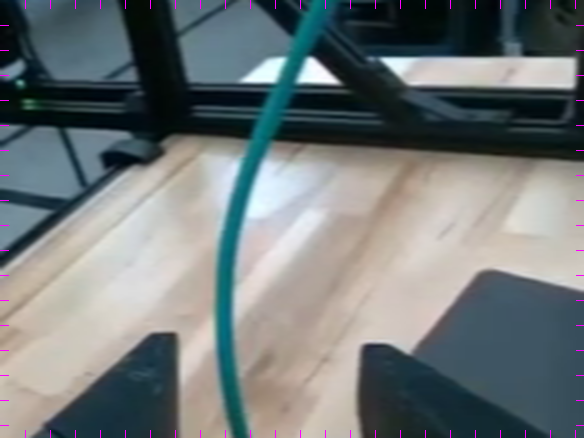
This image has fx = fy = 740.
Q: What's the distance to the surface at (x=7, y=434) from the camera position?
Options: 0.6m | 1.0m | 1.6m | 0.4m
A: 0.4m
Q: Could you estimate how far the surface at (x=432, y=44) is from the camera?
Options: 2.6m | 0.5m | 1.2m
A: 2.6m
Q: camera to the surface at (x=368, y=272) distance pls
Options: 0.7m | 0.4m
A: 0.4m
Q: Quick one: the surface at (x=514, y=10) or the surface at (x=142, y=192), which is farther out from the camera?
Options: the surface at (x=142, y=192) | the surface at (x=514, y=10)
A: the surface at (x=514, y=10)
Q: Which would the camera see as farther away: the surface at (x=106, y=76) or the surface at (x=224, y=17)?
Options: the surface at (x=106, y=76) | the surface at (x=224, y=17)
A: the surface at (x=224, y=17)
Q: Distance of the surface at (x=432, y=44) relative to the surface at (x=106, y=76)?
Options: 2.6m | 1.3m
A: 1.3m
